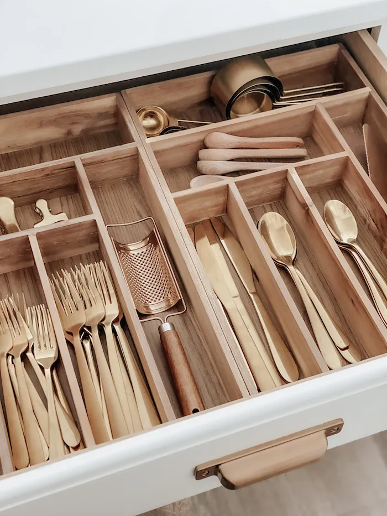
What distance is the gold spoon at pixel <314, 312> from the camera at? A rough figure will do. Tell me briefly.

Looks like 88 centimetres.

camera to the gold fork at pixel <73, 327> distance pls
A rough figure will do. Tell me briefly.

Close to 87 centimetres.

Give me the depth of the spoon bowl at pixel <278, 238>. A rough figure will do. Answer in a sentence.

It's about 93 centimetres away.

